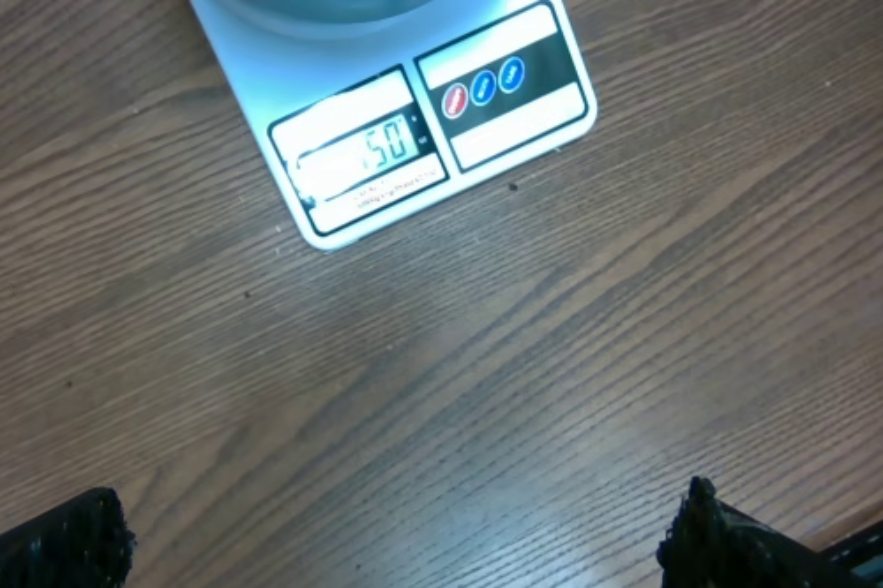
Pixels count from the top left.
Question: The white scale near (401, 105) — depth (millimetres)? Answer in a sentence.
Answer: It's about 262 mm away.

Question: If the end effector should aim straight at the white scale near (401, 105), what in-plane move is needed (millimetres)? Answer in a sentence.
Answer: Translate 3 mm to the left and 45 mm up.

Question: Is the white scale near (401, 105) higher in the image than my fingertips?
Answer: Yes.

